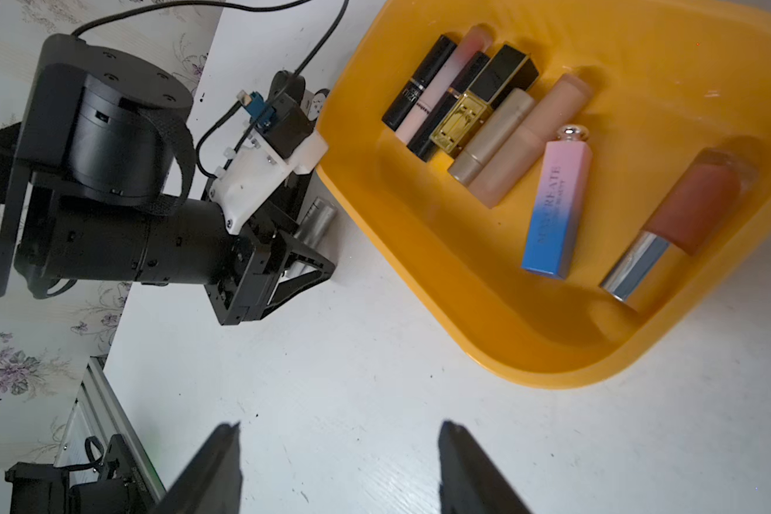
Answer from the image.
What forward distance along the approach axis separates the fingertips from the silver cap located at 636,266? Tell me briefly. 3.6 in ahead.
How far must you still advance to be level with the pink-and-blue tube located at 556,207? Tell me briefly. 5.2 in.
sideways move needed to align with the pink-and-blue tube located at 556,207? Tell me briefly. 4.7 in to the right or so.
